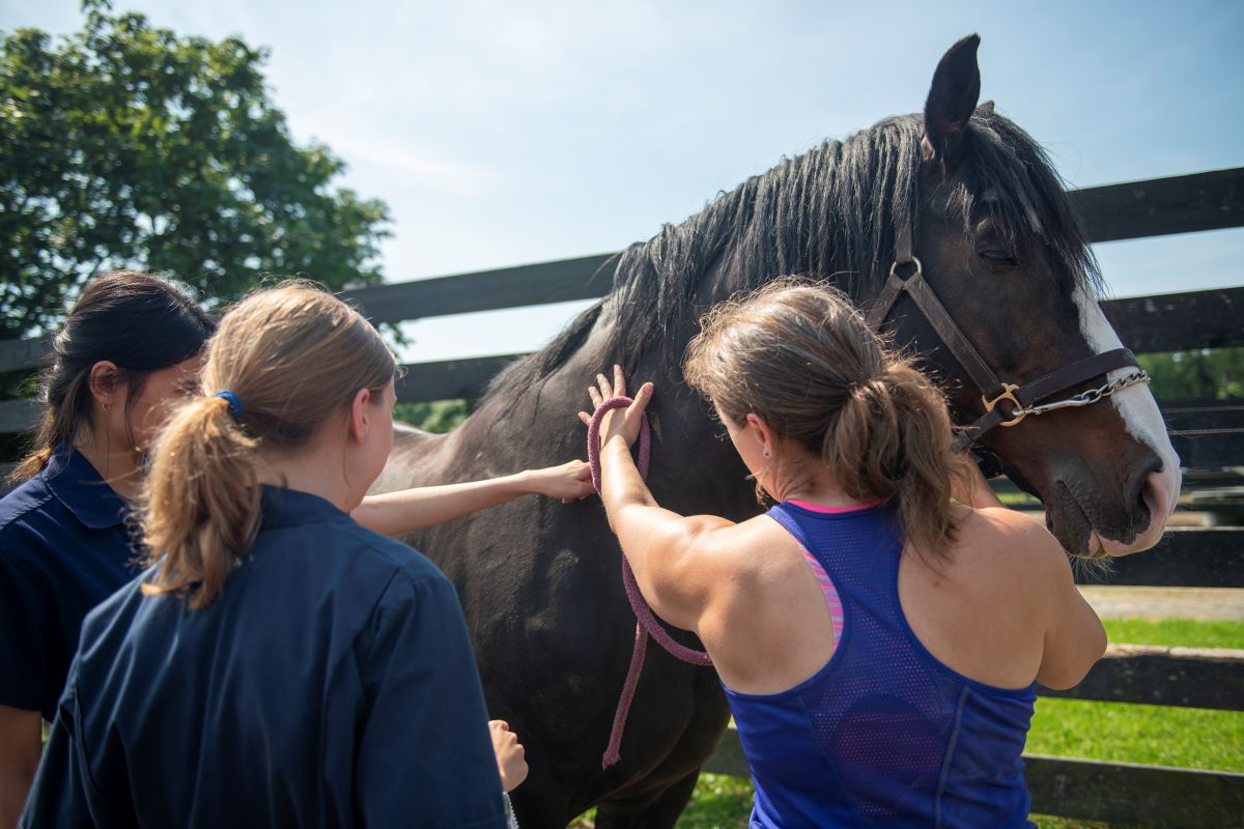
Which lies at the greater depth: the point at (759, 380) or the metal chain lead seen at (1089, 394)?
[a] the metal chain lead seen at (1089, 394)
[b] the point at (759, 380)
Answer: a
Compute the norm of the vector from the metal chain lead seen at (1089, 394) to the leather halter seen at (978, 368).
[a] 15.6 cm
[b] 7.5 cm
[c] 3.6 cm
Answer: a
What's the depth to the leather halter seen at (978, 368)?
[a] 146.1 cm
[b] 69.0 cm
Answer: a
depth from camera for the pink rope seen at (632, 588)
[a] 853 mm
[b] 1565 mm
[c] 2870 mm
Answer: b
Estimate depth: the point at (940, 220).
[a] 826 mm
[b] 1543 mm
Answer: b
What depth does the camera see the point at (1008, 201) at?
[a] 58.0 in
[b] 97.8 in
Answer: a
